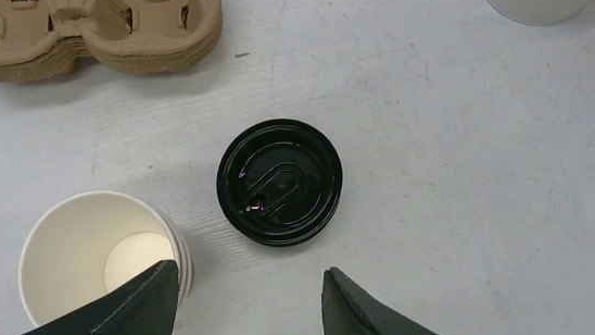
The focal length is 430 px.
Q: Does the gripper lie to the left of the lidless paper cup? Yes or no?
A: no
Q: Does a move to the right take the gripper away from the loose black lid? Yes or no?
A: no
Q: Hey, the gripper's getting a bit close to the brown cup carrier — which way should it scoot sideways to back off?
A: right
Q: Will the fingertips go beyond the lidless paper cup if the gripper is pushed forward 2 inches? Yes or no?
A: no
